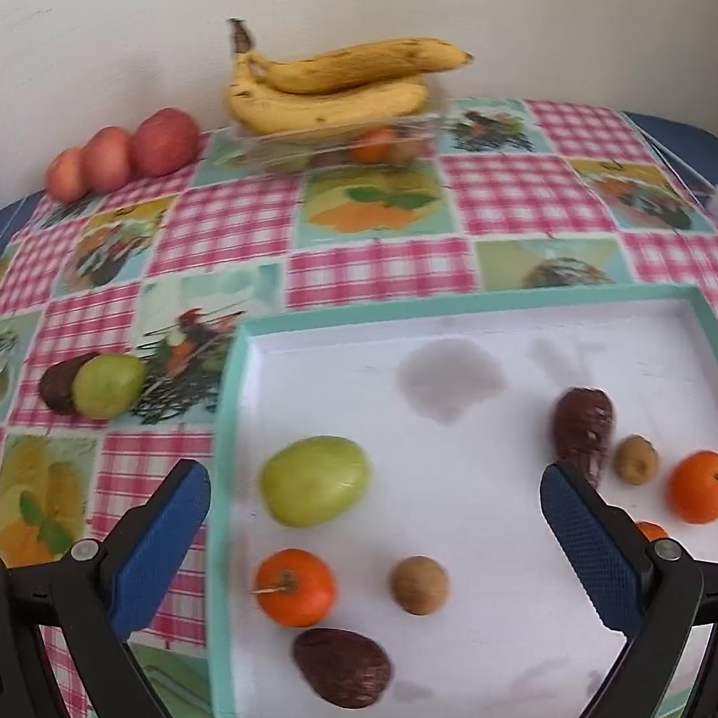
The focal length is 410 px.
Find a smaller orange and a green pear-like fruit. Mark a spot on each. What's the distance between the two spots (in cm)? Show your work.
Smaller orange: pixel (294, 586), depth ~ 13.7 cm
Green pear-like fruit: pixel (316, 478), depth ~ 15.4 cm
Difference in the image plane ~ 4.1 cm
Depth difference = 15.4 - 13.7 = 1.7 cm
Total distance = sqrt(difference in the image plane**2 + depth difference**2) = sqrt(4.1**2 + 1.7**2) = 4.4 cm
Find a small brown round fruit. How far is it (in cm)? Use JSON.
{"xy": [416, 580], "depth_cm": 14.1}
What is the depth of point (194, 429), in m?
0.210
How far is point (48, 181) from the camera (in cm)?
34.2
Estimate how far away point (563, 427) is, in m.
0.169
